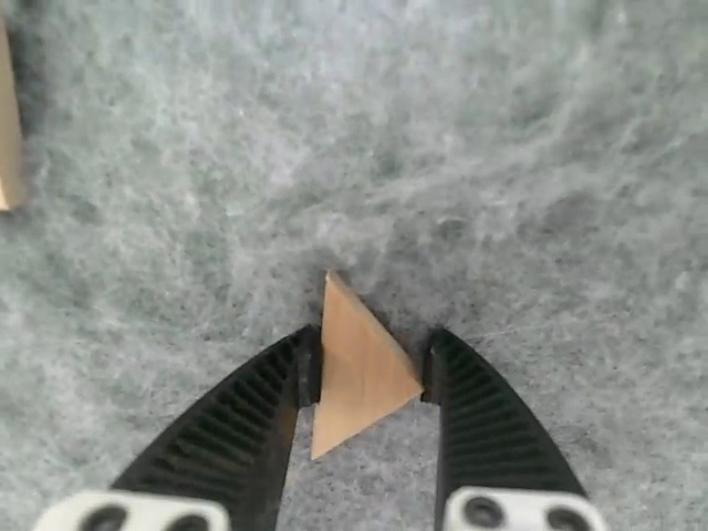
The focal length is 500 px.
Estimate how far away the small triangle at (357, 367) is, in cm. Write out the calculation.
Physical span ~ 2.1 cm
Edges: (322, 365), (416, 372)
Span in pixels = sqrt((416 - 322)**2 + (372 - 365)**2) = 94 px
Depth = focal length * physical span / span in pixels = 500 * 2.1 / 94 = 11.2 cm
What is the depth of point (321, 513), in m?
0.14
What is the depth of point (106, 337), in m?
0.12
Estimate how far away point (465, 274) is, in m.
0.11
